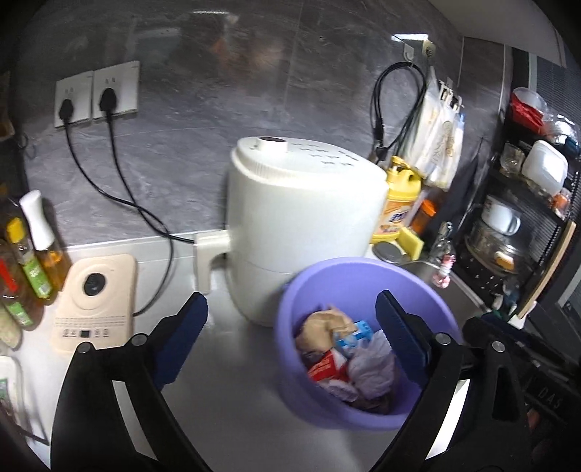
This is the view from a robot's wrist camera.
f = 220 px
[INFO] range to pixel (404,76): 39.8 cm
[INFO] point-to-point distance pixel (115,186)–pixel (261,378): 40.4 cm
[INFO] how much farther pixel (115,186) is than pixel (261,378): 4.5 cm
